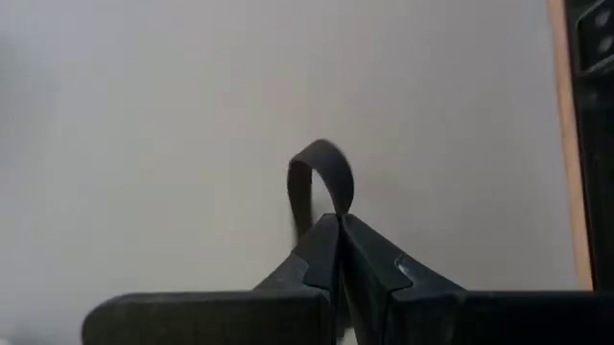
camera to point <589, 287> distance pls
around 7.7 inches

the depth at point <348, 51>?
around 9.6 inches

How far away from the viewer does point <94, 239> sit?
around 9.7 inches

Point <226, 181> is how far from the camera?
around 9.4 inches

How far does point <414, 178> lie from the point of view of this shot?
around 8.7 inches

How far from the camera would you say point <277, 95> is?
around 9.7 inches

